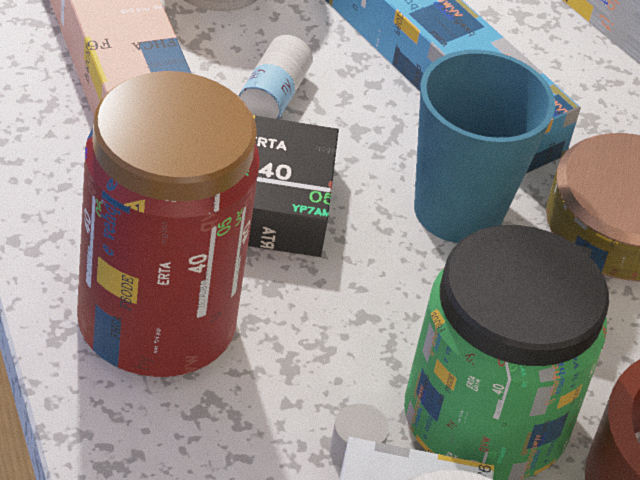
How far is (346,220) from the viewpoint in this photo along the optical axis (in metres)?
1.00

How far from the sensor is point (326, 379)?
0.93m

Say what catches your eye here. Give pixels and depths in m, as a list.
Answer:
- battery (277, 76): 1.037 m

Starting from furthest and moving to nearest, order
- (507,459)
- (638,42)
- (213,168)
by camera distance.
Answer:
(638,42) > (507,459) > (213,168)

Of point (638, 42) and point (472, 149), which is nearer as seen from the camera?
point (472, 149)

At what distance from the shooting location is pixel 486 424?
859mm

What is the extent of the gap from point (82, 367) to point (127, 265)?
82 millimetres

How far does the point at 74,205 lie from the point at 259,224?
10.0 cm

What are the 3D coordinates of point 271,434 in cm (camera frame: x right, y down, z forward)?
(-2.3, 9.3, 89.8)

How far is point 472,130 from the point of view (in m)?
1.01

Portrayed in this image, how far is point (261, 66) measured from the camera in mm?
1044

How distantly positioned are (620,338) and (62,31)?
1.188 ft

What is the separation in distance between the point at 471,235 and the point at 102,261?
170 millimetres

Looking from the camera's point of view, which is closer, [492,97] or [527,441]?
[527,441]

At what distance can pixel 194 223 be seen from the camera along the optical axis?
83.2 cm

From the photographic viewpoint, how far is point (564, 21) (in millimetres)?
1143

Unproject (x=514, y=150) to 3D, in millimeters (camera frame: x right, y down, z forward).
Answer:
(97, -45, 943)

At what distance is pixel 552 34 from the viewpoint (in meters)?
1.13
